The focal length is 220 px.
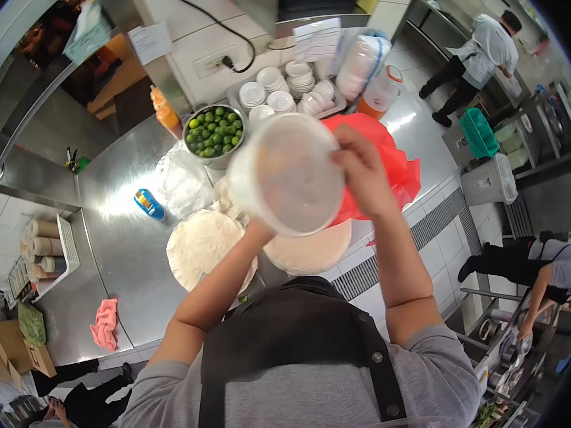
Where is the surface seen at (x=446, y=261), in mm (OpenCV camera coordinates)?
(1478, 423, 1571)

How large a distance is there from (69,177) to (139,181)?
1.463 ft

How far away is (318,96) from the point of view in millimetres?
595

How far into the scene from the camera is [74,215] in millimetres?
588

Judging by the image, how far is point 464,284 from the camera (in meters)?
1.540

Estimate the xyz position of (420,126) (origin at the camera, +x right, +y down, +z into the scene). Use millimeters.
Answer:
(1552, -982, 2008)

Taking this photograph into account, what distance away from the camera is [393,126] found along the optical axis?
7.726ft

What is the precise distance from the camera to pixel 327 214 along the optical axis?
259 mm

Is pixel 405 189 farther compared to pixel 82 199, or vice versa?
pixel 82 199

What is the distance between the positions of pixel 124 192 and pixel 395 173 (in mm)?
830

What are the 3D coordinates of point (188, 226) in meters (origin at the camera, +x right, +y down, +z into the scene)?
(-0.279, 0.036, 0.594)

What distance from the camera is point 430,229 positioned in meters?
1.637

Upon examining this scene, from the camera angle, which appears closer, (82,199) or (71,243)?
(71,243)

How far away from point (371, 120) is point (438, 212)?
1671 millimetres

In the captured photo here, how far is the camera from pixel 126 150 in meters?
0.635

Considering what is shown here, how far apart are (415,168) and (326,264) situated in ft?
1.128

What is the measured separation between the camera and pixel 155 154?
64.1 centimetres

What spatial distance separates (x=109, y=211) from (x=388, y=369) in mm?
880

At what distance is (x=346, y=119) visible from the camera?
478 millimetres

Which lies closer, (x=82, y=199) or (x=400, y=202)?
(x=400, y=202)

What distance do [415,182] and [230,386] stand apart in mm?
525
